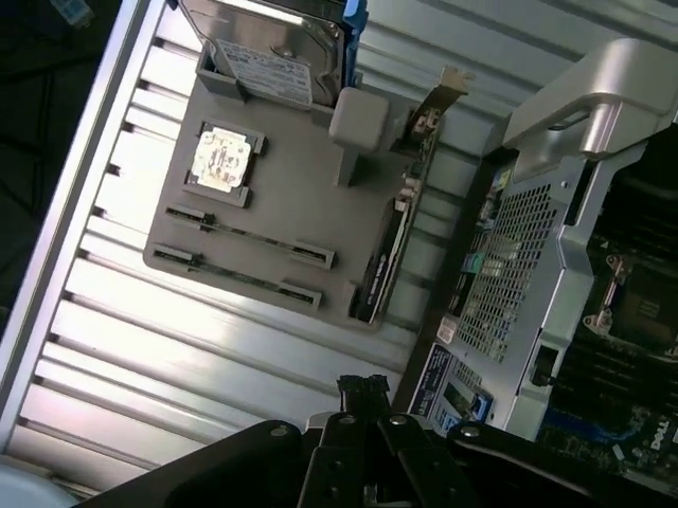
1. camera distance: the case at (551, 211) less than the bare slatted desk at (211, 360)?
Yes.
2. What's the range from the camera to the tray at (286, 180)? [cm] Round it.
36
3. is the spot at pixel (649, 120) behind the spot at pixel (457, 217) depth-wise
No.
